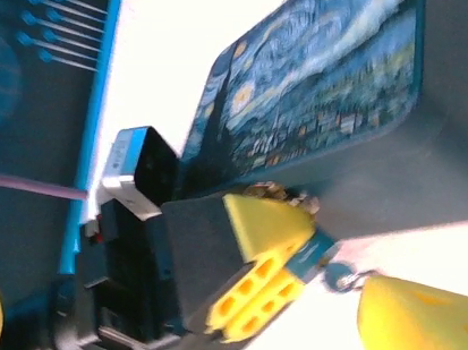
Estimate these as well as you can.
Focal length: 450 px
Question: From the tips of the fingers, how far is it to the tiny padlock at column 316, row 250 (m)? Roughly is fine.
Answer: 0.12

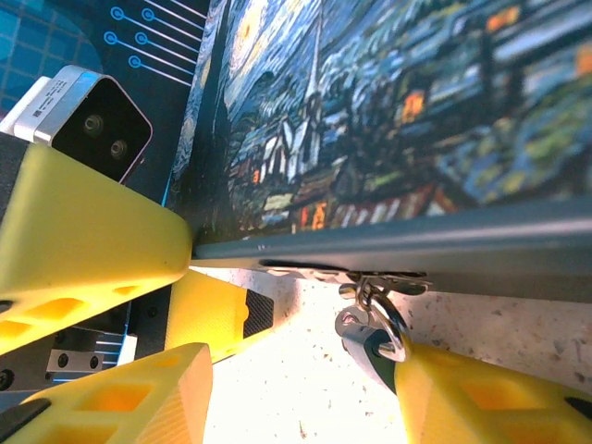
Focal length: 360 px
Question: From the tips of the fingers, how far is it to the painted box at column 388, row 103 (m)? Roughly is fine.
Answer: 0.07

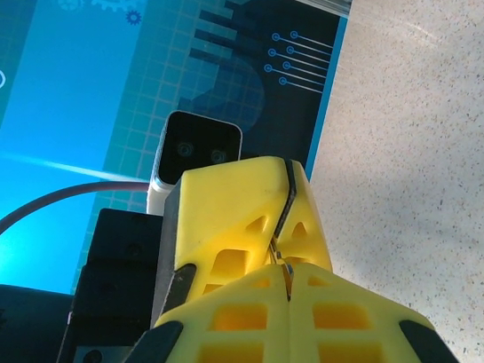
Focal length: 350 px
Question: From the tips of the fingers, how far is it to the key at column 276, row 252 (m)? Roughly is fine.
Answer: 0.01

